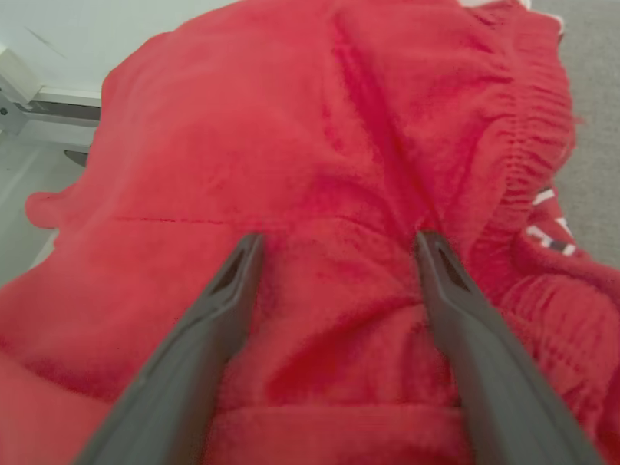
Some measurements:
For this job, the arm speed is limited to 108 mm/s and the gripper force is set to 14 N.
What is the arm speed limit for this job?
The arm speed is limited to 108 mm/s.
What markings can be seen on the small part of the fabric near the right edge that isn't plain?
It has small white patches on it.
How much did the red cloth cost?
Can't tell from the photo.
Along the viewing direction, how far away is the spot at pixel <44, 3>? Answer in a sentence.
Along the camera's viewing axis, the spot at pixel <44, 3> is 48.2cm out.
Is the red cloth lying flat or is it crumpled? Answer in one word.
Crumpled
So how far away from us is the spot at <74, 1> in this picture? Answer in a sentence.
The depth of the spot at <74, 1> is 46.7cm.
